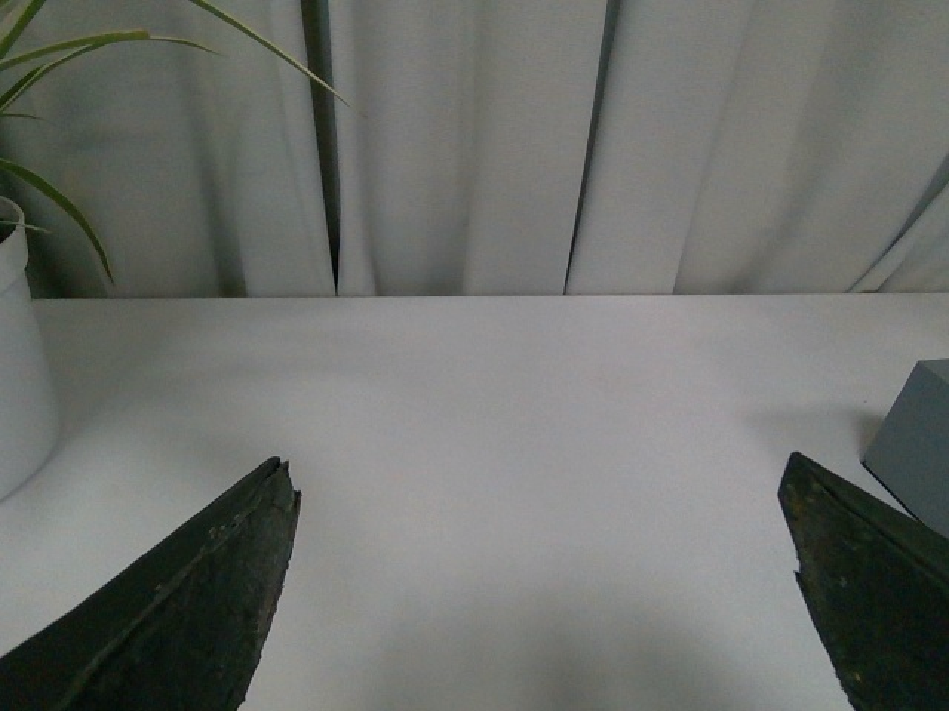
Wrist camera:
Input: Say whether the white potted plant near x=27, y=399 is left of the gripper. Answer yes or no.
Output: yes
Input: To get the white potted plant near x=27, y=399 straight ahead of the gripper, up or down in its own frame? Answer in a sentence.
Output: For pointing at the white potted plant near x=27, y=399, the required vertical shift in the gripper's frame is down.
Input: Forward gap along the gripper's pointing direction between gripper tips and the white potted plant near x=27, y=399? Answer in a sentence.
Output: The along-axis distance from the fingertips to the white potted plant near x=27, y=399 works out to 19.2 centimeters.
